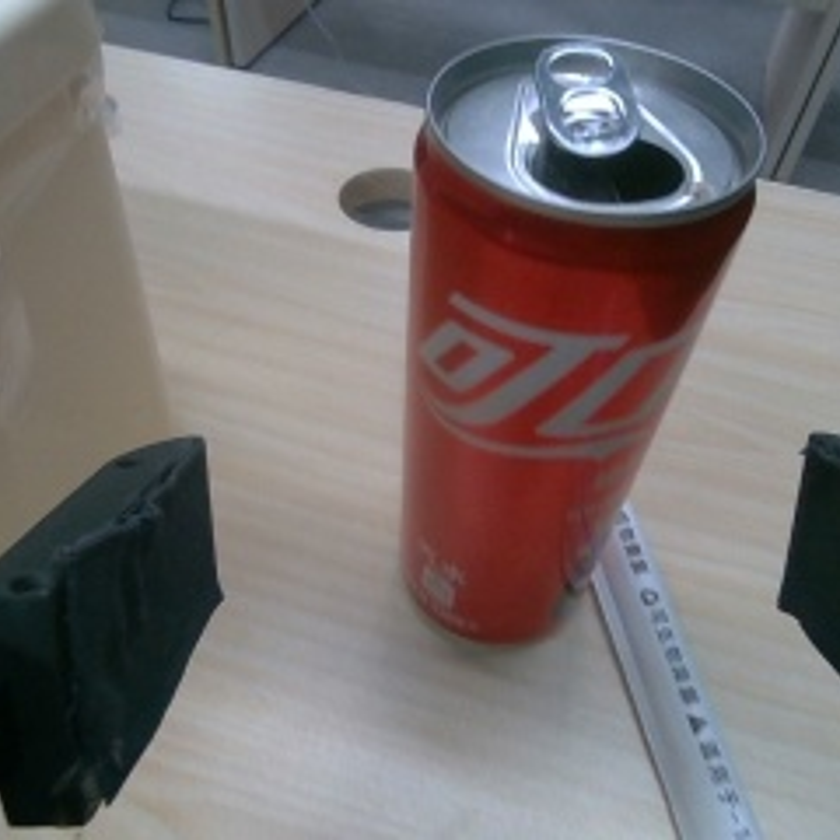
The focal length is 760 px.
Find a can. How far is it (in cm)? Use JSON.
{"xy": [586, 145], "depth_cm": 11.8}
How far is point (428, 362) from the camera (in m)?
0.145
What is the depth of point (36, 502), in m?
0.183
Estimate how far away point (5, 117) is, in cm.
13.6
